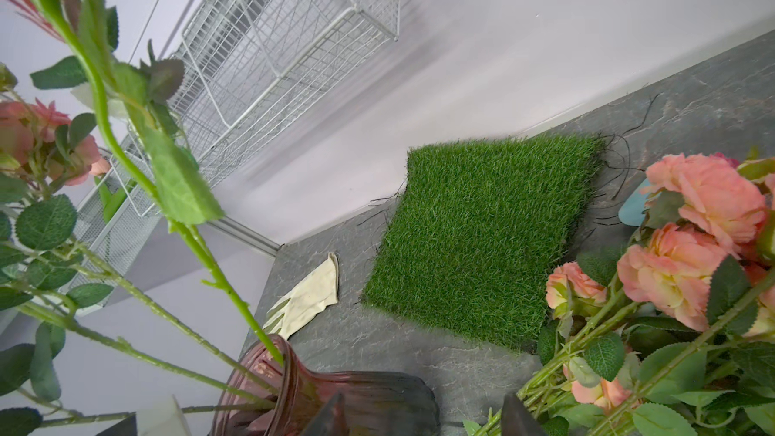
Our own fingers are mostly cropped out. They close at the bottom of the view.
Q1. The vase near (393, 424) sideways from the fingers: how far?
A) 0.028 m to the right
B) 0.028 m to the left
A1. B

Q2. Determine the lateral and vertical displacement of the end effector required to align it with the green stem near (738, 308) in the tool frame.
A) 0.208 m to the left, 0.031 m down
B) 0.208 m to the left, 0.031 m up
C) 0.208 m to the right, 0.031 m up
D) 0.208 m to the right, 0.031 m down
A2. D

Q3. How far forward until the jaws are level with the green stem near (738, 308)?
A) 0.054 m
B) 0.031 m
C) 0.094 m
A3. C

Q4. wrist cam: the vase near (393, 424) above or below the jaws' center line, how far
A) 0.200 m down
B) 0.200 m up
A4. A

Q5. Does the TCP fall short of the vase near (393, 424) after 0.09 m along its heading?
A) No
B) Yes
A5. B

